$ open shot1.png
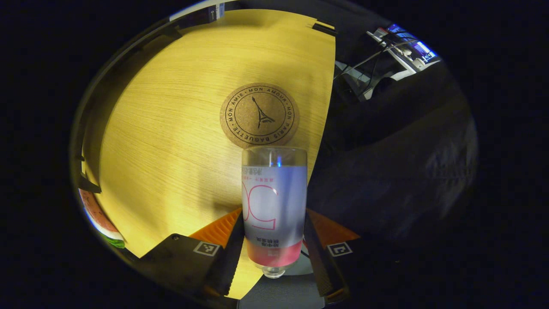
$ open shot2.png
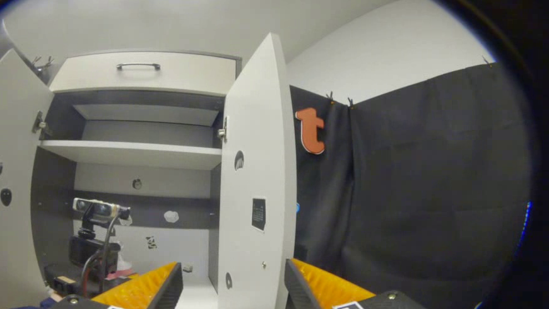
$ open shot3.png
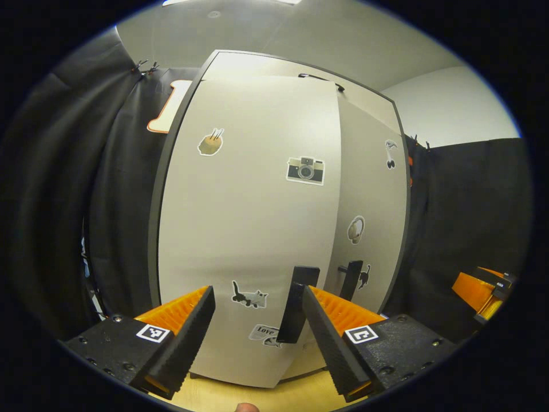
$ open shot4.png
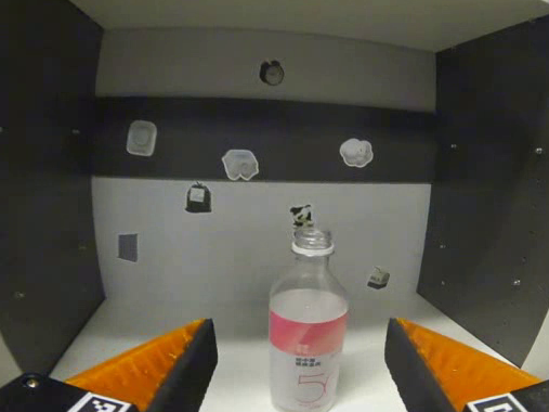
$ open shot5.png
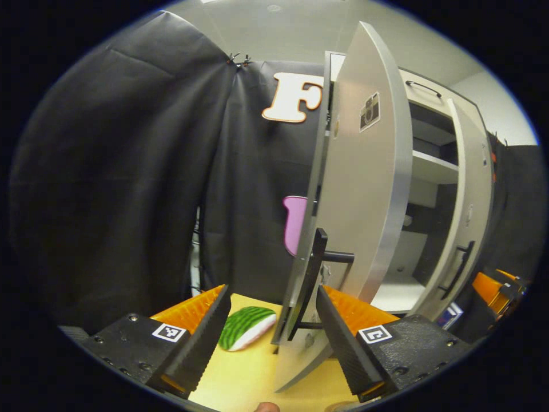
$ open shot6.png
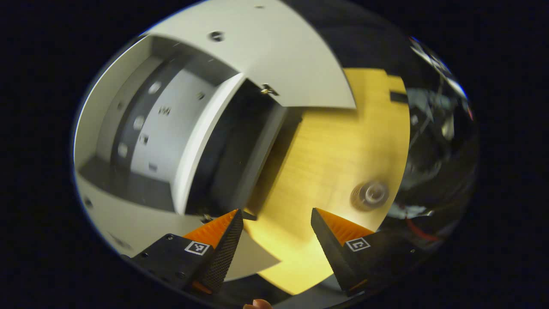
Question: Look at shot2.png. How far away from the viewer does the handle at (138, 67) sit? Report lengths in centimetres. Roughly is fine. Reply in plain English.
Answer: Close to 38 centimeters.

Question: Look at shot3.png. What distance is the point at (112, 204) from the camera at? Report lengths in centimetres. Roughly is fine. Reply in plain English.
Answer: I'd say 47 centimeters.

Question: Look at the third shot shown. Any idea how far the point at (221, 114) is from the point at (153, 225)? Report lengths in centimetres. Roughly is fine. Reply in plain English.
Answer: Estimated: 22 centimeters.

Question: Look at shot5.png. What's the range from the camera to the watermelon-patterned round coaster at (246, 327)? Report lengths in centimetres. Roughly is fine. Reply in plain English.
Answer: I'd estimate 44 centimeters.

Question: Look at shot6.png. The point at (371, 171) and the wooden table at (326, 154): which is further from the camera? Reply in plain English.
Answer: The wooden table at (326, 154), it's more distant.

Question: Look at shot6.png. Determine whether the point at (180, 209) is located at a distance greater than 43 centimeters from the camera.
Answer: No.

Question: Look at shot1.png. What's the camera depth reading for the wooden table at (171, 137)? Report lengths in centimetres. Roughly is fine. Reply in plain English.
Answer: Close to 12 centimeters.

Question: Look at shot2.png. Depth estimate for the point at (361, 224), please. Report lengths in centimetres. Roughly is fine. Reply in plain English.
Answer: It's roughly 99 centimeters from the lens.

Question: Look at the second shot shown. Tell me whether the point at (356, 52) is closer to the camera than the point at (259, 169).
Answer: No.

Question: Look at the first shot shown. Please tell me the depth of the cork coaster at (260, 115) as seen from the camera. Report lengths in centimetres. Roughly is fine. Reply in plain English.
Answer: That's 14 centimeters.

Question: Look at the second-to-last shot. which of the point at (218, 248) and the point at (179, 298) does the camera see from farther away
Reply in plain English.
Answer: The point at (218, 248) is farther.

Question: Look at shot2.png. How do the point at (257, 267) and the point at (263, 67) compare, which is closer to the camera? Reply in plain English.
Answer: The point at (257, 267), it seems.

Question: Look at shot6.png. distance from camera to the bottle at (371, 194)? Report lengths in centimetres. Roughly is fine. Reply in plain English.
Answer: I'd say 27 centimeters.

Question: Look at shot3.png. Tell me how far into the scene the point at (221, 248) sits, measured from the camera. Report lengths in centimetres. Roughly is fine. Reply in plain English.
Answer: I'd say 23 centimeters.

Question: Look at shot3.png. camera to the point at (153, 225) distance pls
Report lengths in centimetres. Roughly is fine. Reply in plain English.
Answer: It's roughly 23 centimeters from the lens.

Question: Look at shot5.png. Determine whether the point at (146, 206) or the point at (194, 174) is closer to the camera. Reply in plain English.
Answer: The point at (146, 206), I think.

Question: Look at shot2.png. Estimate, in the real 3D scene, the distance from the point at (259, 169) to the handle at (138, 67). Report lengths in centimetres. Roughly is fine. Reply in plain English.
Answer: My estimate is 44 centimeters.

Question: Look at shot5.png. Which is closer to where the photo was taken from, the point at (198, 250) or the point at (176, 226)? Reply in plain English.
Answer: That would be the point at (176, 226).

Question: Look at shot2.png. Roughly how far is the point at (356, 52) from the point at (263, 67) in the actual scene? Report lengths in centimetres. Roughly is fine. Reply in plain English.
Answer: Roughly 173 centimeters in a straight line.

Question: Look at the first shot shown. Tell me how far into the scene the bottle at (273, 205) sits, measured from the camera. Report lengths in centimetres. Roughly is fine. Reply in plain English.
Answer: Roughly 9 centimeters.

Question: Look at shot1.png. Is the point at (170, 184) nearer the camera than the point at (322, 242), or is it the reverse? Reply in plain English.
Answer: The point at (322, 242) is in front.

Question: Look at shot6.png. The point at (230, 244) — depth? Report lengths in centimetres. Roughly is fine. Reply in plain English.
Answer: Maybe 9 centimeters.

